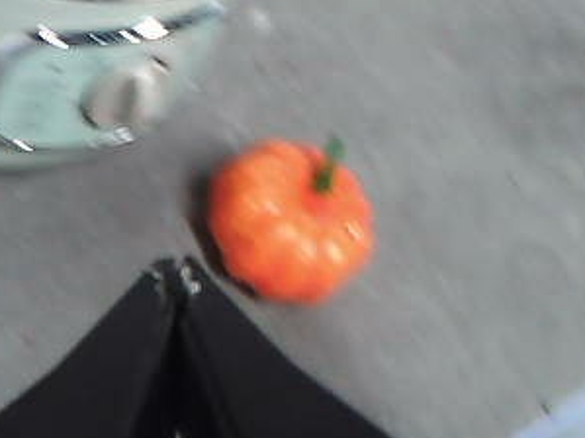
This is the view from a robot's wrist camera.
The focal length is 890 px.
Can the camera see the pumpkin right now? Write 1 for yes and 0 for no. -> 1
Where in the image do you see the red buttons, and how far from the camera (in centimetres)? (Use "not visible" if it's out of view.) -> not visible
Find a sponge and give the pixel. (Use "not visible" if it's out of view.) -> not visible
